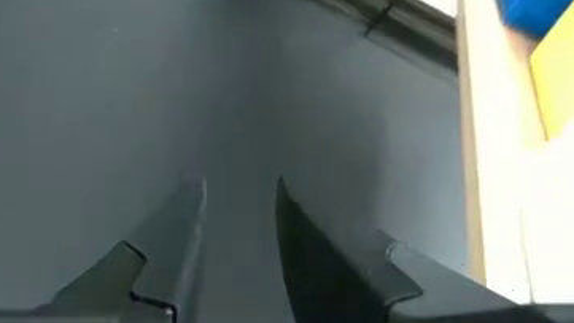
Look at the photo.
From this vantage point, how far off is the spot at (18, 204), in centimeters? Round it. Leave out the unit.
31
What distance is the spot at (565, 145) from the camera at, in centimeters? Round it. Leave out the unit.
29
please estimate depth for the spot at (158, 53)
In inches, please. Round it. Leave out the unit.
17
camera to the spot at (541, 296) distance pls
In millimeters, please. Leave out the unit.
257
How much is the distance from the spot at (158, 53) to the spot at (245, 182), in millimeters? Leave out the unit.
136
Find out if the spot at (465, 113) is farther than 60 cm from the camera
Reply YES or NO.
NO
